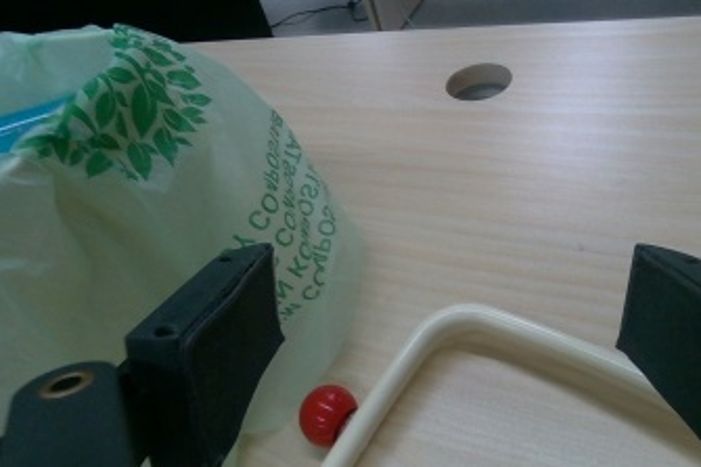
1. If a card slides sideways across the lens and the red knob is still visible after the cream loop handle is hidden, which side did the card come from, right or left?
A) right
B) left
A) right
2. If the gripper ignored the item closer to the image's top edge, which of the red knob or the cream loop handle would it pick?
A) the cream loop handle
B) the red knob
B) the red knob
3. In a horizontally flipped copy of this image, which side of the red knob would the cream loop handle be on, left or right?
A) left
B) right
A) left
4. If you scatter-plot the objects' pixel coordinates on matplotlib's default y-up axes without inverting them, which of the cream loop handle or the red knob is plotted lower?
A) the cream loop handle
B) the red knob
A) the cream loop handle
